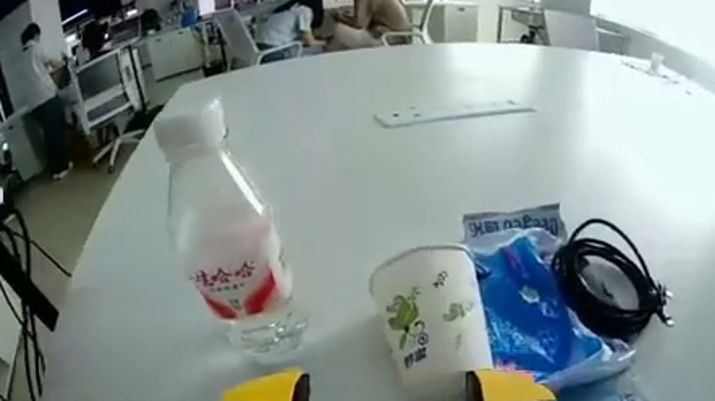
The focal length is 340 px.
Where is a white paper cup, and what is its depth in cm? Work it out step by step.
Location: (423, 288)
Opposite edges: (383, 331), (480, 299)
Size in pixels = √((480 − 383)² + (331 − 299)²) = 102 px
Actual size ≈ 5.9 cm
Depth = focal length × actual size / size in pixels = 340 × 5.9 / 102 = 19.7 cm
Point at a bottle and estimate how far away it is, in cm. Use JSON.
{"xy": [225, 240], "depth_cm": 14.2}
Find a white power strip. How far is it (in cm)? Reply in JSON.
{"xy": [408, 115], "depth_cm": 52.2}
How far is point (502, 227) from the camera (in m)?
0.290
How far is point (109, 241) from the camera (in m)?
0.311
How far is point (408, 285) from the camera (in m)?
0.195
